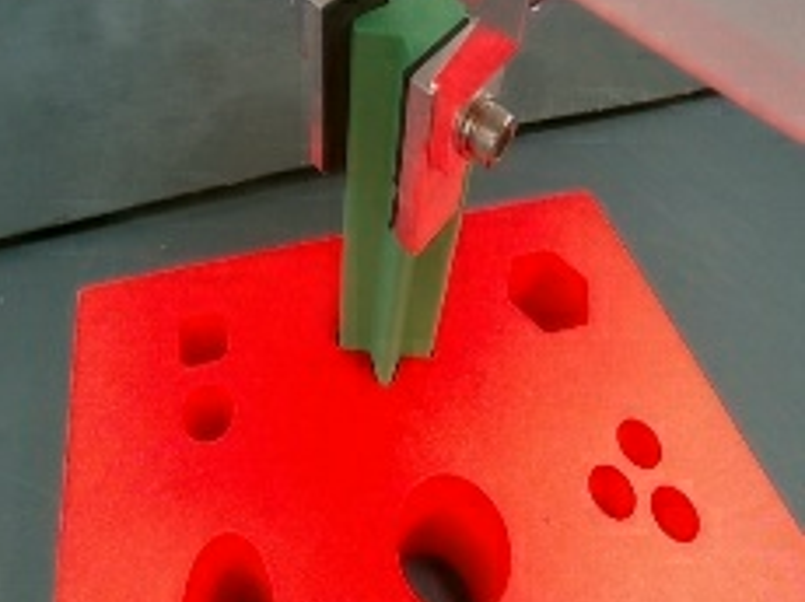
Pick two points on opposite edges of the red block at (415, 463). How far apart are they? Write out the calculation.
Physical span ≈ 23.1 cm
Edge pixels: (68, 463), (754, 463)
Span in the image = 754 - 68 = 686 px
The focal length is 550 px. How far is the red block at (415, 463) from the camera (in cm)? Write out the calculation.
Depth = focal length · physical span / span in the image = 550 · 23.1 / 686 = 18.5 cm
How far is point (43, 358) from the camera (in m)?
0.258
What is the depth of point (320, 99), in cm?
13.5
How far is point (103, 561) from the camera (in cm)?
16.2
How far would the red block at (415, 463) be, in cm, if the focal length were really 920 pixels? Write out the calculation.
Depth = focal length · physical span / span in the image = 920 · 23.1 / 686 = 31.0 cm
